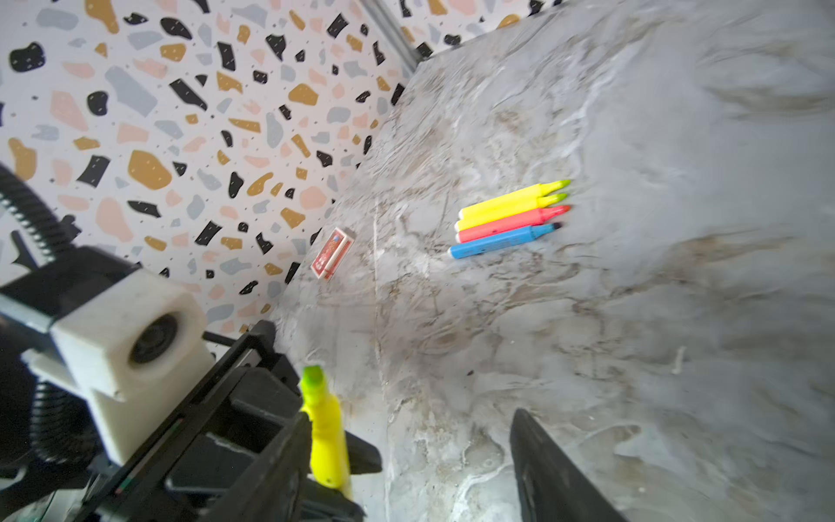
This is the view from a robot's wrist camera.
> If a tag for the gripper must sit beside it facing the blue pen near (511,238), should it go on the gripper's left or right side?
Right.
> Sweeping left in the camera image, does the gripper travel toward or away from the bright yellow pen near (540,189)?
Away from.
